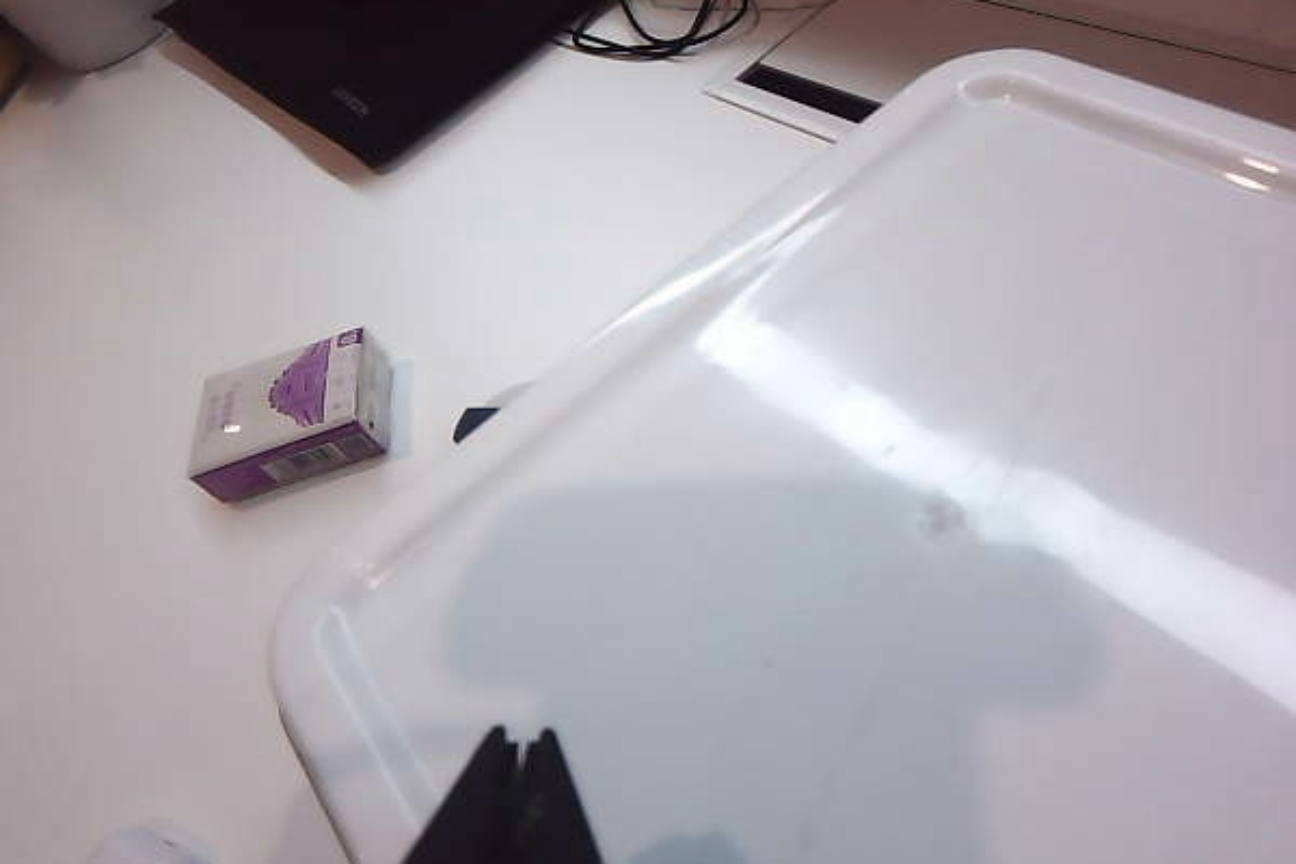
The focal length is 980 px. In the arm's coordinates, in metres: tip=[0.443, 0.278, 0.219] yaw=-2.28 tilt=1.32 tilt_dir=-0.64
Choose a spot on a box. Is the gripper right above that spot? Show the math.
Box: pixel (299, 413)
Where the gripper would land: below the picture
Offset right in the picture: about -0.169 m
Offset up in the picture: about 0.216 m
Picture right, in the arm's axes = (cos(yaw), sin(yaw)) = (cos(-2.28), sin(-2.28)) = (-0.651, -0.759)
Picture up, in the arm's axes = (-sin(yaw), cos(yaw)) = (0.759, -0.651)
Move = offset right * picture right + offset up * picture up = -0.169 * (-0.651, -0.759) + 0.216 * (0.759, -0.651) = (0.274, -0.012) m
New position = tip + move = (0.443, 0.278) + (0.274, -0.012) = (0.717, 0.266) m
Length of the move = sqrt(0.274^2 + (-0.012)^2) = 0.274 m
Lined up (within 0.02 m)? 0.274 >= 0.02, so no
